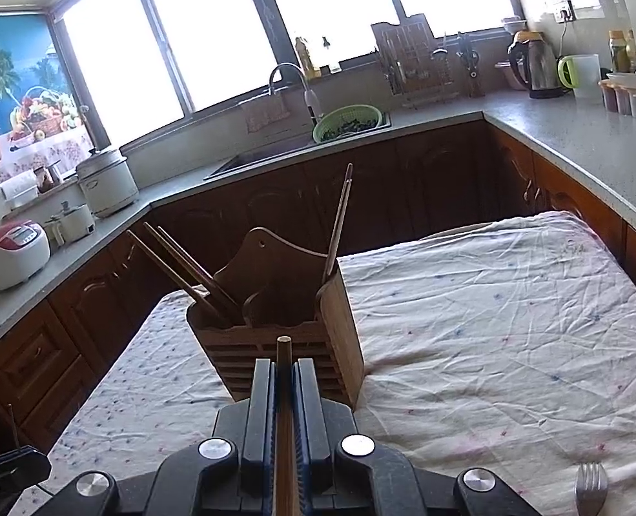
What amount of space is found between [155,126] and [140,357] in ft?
6.727

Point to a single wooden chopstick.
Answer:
[284, 502]

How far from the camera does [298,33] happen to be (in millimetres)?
1890

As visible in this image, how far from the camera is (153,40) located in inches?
77.83

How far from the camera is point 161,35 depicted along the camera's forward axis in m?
1.954

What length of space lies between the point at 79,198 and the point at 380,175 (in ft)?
5.049

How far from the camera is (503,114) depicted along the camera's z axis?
3.672 feet

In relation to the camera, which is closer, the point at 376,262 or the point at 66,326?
the point at 376,262

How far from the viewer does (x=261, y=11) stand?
1.848m

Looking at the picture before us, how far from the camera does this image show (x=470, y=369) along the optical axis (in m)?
0.378

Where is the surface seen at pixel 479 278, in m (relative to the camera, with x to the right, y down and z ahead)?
(0.221, 0.027, 0.512)

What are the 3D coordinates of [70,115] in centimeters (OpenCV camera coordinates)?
(-153.6, -92.2, 203.5)

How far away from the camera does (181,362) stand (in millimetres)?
545

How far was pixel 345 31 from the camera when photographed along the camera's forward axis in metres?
1.849

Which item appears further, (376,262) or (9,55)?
(9,55)

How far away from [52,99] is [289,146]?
154.3cm

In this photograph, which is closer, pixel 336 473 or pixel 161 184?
pixel 336 473

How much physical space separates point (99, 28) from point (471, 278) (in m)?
2.612
